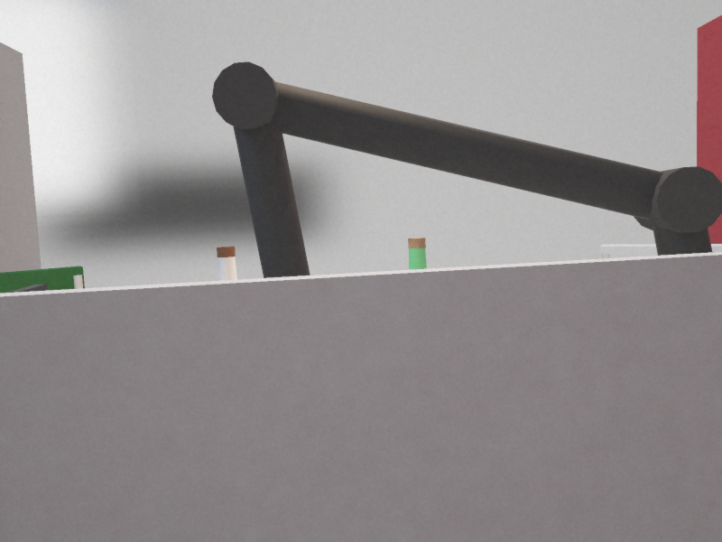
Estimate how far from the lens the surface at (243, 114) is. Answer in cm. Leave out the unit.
71.8
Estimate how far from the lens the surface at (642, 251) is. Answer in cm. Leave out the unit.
193.3
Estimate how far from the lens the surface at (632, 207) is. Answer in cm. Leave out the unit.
72.7
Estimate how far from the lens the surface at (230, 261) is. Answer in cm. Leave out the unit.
101.1
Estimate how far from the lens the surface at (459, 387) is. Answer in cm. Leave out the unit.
35.3
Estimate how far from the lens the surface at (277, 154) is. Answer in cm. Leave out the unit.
74.2
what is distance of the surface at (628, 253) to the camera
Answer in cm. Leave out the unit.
196.2
